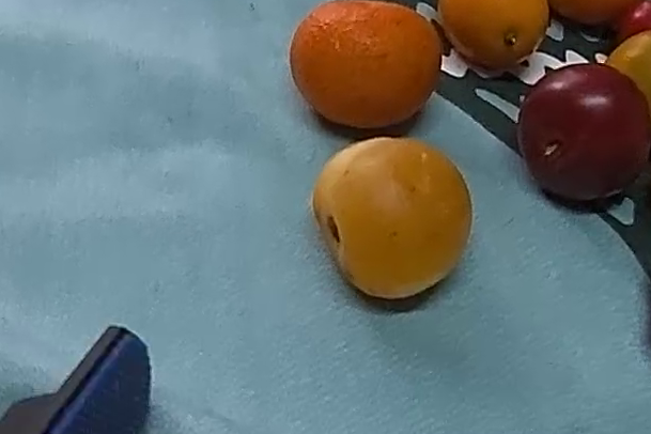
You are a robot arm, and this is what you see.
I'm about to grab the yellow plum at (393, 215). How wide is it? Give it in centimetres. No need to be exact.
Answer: approx. 4 cm
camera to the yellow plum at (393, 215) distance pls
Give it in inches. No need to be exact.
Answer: approx. 6 in
